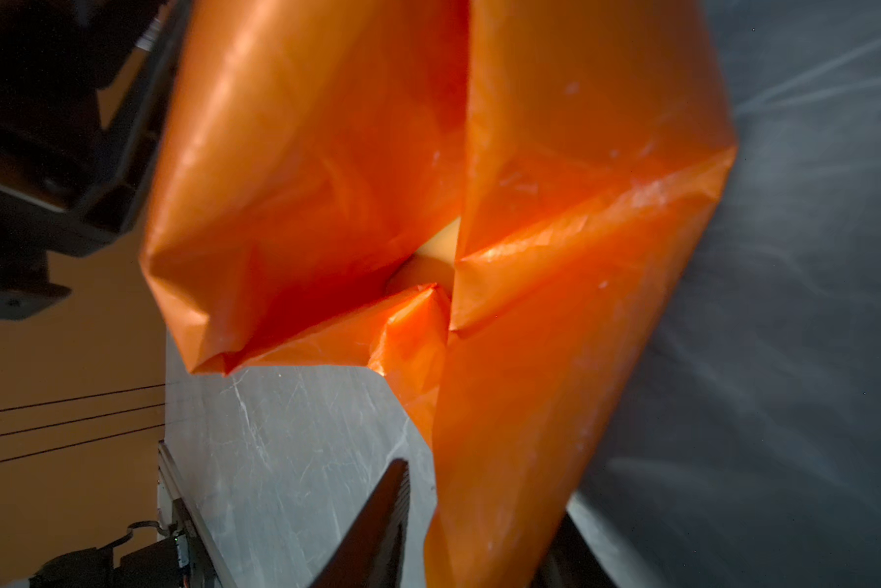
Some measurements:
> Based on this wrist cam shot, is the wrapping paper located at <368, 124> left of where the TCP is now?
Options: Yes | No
Yes
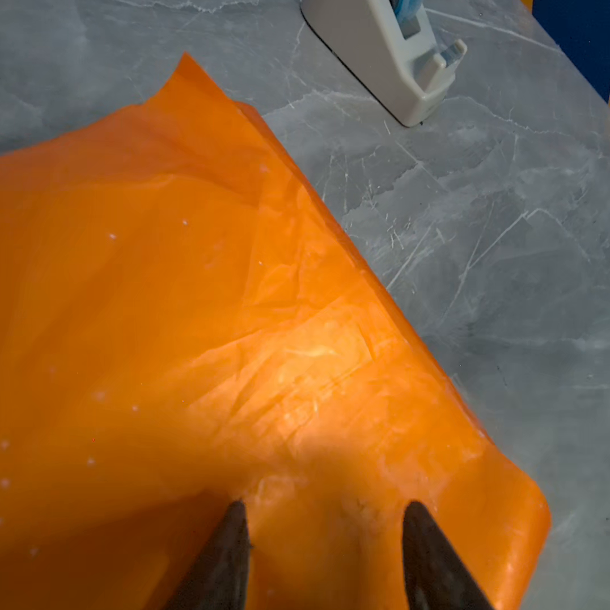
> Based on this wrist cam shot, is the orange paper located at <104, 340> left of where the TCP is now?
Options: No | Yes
Yes
